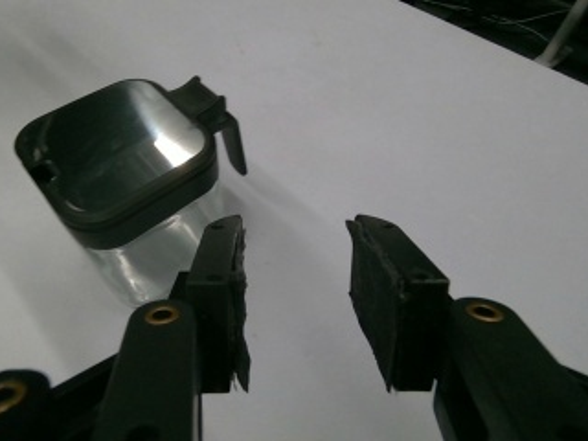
[INFO] range to the lid (millimeters): 170
[INFO] the lid width (real) (millimeters): 91
